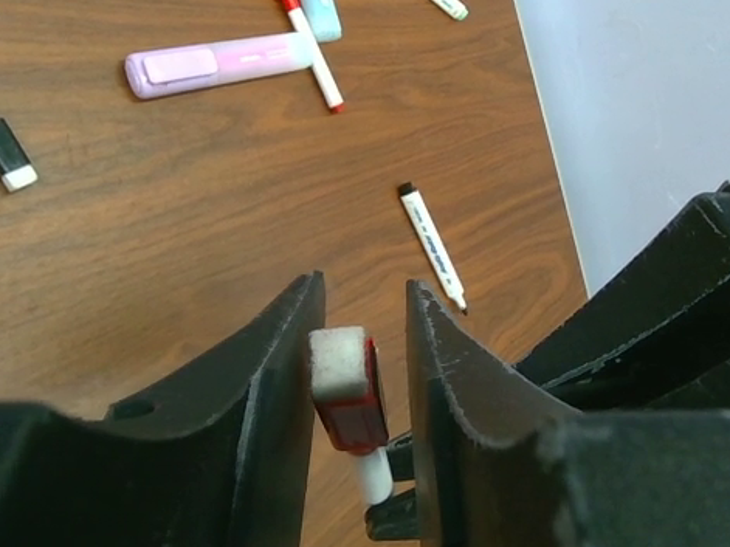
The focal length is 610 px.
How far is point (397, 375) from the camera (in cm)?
41.0
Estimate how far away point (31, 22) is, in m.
0.28
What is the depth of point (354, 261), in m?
0.40
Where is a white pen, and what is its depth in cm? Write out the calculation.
Pixel: (409, 196)
Opposite edges: (404, 185), (464, 311)
Span in the image = √((464 − 404)² + (311 − 185)²) = 140 px
Physical span ≈ 10.8 cm
Distance from the camera = focal length × physical span / span in the image = 610 × 10.8 / 140 = 47.1 cm
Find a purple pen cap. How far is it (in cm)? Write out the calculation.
Pixel: (158, 73)
Opposite edges: (215, 42), (223, 83)
Span in the image = √((223 − 215)² + (83 − 42)²) = 42 px
Physical span ≈ 2.3 cm
Distance from the camera = focal length × physical span / span in the image = 610 × 2.3 / 42 = 33.4 cm
